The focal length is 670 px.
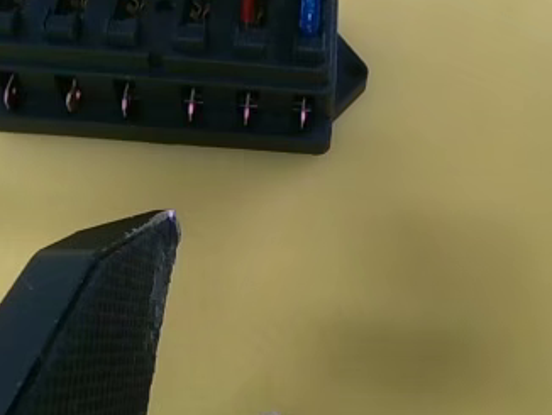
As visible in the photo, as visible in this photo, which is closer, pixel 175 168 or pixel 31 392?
pixel 31 392

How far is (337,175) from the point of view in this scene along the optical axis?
184 mm

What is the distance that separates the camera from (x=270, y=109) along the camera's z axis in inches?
7.07

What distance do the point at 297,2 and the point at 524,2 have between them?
0.09m

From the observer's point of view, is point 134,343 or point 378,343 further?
point 378,343

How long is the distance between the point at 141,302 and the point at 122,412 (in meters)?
0.01

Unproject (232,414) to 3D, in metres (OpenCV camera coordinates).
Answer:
(-0.010, 0.047, 0.153)

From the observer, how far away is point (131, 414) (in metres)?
0.08

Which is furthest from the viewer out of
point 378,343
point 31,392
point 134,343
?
point 378,343

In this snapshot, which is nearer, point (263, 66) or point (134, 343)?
point (134, 343)

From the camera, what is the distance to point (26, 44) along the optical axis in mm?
166

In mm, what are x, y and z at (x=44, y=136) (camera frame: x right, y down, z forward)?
(-65, -20, 188)

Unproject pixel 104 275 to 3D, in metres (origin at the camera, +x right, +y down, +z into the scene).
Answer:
(-0.019, 0.007, 0.075)

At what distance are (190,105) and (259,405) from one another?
0.260 feet

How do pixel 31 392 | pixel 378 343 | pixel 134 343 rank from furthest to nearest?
pixel 378 343 → pixel 134 343 → pixel 31 392

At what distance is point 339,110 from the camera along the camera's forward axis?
19.1 centimetres

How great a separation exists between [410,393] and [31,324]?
0.354 feet

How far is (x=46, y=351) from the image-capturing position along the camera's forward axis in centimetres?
6.3

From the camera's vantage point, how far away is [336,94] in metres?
0.19

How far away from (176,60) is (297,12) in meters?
0.03

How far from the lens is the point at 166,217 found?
98 mm

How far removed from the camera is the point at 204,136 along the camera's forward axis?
0.18 meters
